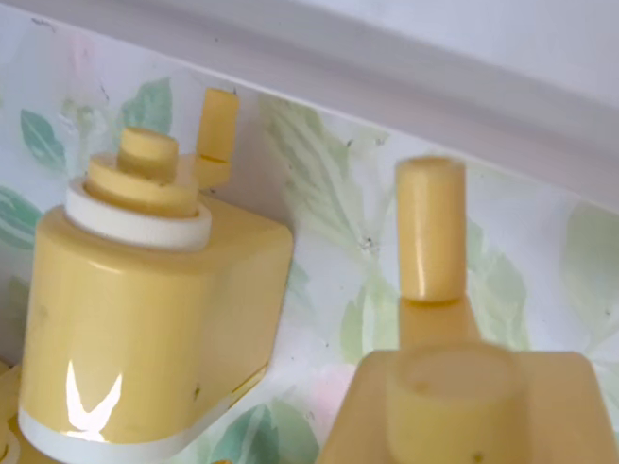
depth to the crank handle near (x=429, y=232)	11.2 centimetres
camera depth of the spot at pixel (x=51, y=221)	18.2 centimetres
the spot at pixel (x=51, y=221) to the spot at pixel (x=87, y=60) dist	9.5 centimetres
